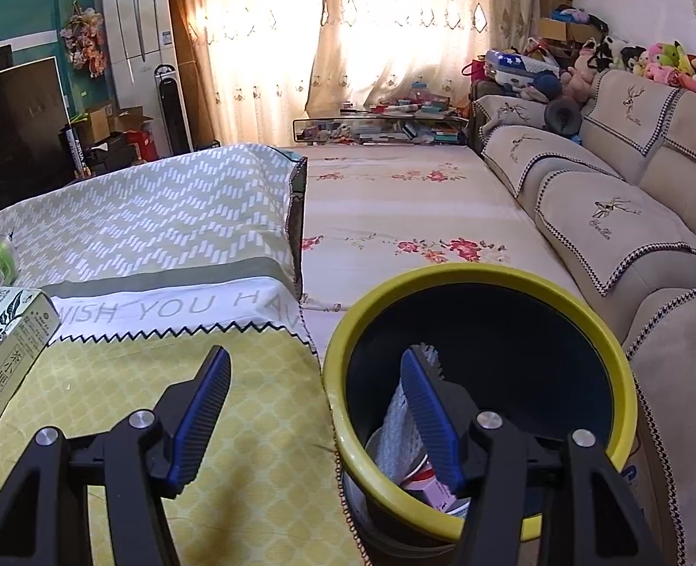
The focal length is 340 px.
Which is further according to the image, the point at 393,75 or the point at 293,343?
the point at 393,75

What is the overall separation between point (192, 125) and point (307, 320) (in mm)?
2169

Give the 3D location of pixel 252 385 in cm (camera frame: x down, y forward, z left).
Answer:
(5.0, 15.4, 4.5)

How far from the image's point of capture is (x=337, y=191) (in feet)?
5.232

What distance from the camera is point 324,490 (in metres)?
0.126

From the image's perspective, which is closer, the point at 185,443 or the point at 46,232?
the point at 185,443

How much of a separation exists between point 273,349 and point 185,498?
0.294 feet

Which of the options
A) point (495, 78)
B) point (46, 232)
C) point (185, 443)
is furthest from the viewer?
point (495, 78)

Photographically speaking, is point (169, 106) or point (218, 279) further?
point (169, 106)

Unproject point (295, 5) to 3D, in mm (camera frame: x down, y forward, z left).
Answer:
(-2083, 1927, 337)

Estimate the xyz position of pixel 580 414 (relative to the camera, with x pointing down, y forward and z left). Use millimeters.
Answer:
(108, 217, -192)

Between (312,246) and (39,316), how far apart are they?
1058 mm

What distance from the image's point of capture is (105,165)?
1.548 m

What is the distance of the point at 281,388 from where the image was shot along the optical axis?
0.510 feet

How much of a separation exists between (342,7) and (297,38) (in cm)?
42.8

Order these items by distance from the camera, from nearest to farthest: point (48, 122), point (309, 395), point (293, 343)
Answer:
1. point (309, 395)
2. point (293, 343)
3. point (48, 122)

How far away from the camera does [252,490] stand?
0.113 meters

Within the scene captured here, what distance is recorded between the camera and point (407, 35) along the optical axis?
2.068 m

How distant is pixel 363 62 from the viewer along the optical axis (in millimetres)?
2245

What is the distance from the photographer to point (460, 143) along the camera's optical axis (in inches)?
86.59

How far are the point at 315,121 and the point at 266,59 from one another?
2.262ft

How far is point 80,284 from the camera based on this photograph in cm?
21.7

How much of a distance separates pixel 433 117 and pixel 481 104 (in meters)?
0.456
